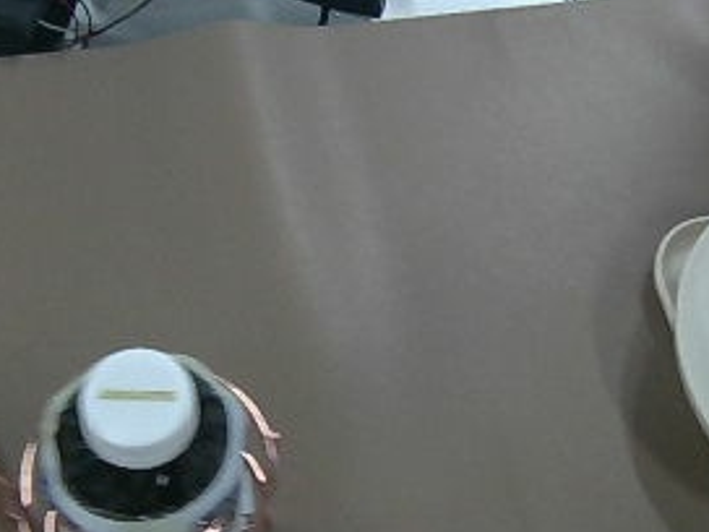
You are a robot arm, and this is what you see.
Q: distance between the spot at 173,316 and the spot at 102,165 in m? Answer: 0.092 m
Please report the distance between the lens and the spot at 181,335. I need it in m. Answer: 0.583 m
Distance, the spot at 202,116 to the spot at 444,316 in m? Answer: 0.166 m
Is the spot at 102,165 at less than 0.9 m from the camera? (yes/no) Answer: yes
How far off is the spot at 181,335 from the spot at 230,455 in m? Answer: 0.222 m
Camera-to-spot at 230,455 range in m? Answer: 0.367 m
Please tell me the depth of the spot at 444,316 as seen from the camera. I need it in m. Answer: 0.601 m
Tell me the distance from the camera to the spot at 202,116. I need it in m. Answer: 0.646 m
